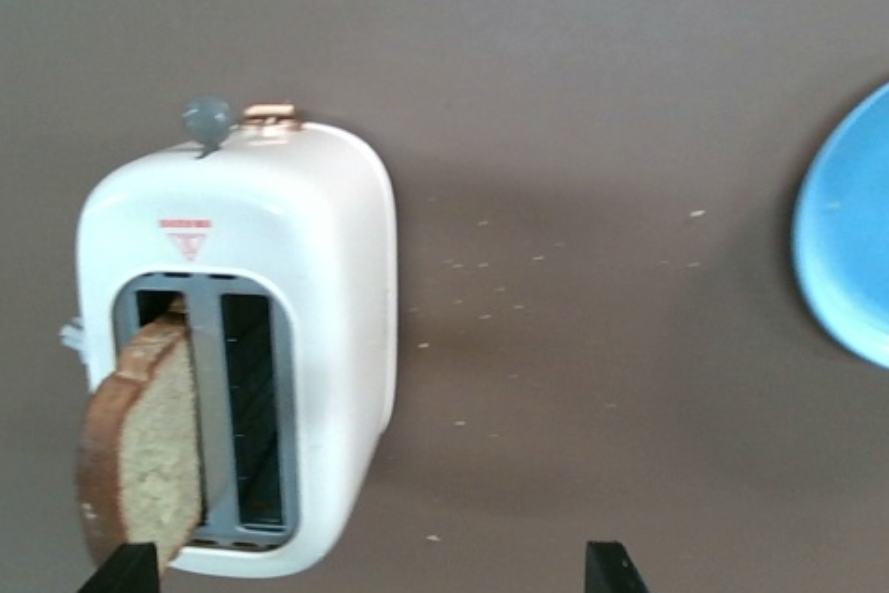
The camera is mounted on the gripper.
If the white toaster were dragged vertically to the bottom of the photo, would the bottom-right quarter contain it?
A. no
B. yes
A. no
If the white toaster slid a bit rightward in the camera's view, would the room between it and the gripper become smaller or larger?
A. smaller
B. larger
A. smaller
